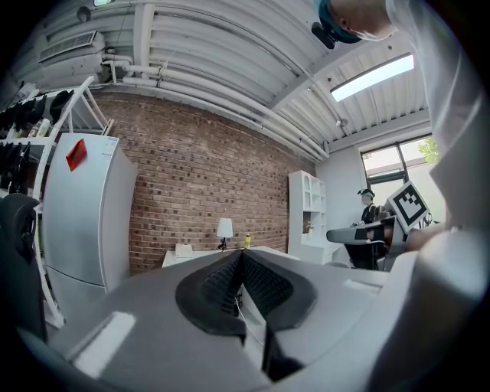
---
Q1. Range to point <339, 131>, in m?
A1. 2.04 m

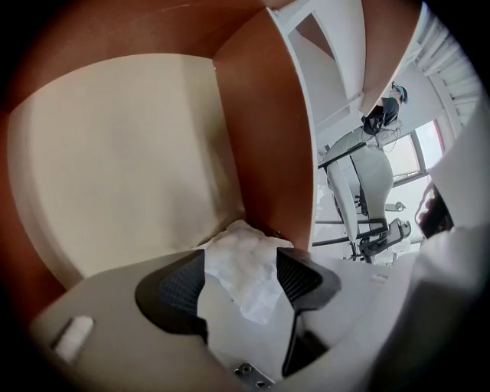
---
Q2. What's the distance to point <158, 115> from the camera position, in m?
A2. 0.10 m

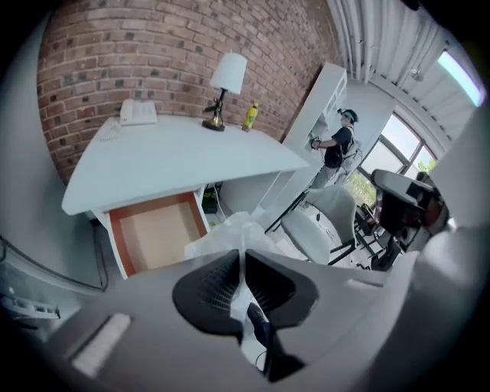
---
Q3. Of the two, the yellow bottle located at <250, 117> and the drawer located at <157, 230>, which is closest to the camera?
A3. the drawer

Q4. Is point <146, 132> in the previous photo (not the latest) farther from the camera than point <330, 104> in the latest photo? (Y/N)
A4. N

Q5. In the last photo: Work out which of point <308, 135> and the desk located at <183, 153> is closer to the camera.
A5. the desk located at <183, 153>

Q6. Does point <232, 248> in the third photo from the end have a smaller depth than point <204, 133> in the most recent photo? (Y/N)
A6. N

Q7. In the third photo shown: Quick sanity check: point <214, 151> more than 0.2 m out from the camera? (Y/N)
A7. Y

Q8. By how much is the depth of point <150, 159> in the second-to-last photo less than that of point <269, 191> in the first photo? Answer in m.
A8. 1.70 m

